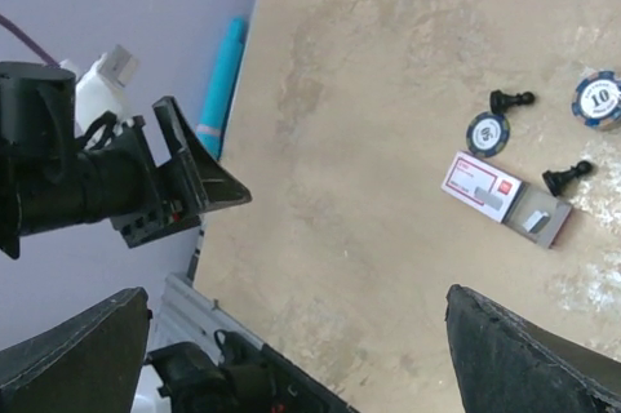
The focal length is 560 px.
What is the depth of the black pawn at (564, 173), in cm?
37.7
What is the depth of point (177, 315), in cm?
84.2
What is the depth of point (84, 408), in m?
0.106
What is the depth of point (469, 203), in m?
0.469
